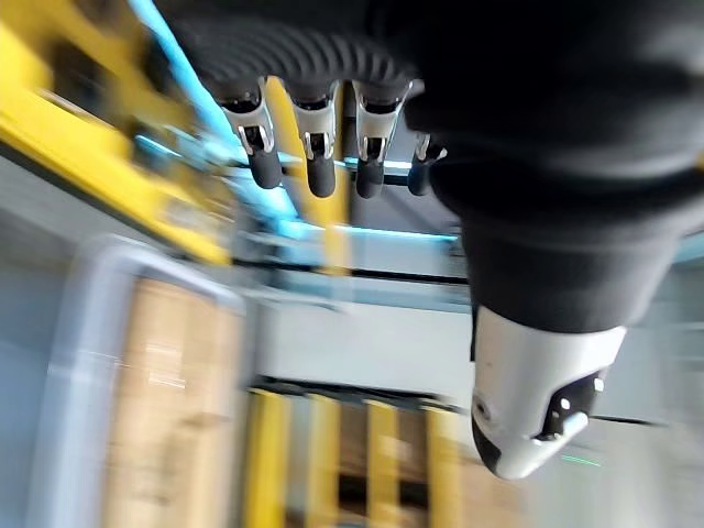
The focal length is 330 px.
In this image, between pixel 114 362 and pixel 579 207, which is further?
pixel 114 362

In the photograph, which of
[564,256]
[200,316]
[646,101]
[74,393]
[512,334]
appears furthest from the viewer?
[200,316]

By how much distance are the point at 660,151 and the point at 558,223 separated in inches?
0.70

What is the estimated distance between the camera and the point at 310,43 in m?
0.07

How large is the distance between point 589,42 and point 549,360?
98mm

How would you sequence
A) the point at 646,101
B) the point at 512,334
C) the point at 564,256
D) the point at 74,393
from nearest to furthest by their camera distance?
the point at 646,101 < the point at 564,256 < the point at 512,334 < the point at 74,393

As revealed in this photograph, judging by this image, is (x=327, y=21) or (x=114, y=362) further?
(x=114, y=362)

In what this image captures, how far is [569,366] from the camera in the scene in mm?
113

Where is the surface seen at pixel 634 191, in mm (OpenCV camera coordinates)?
(49, -15, 60)

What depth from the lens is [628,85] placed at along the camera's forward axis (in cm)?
4.7

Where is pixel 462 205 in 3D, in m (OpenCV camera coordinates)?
(0.023, -0.015, 0.076)

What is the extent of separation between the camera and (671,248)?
0.07 metres

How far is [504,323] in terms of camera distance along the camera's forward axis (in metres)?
0.12

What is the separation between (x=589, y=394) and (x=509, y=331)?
43 millimetres

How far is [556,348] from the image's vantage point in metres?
0.11

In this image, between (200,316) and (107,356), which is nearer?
(107,356)

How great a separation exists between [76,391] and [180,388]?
0.518 feet

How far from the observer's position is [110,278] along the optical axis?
0.34 meters

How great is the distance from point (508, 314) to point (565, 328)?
1.8 cm

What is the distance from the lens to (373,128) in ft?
0.44

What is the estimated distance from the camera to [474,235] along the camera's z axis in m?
0.08

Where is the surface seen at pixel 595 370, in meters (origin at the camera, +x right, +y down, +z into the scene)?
(0.081, 0.034, 0.115)
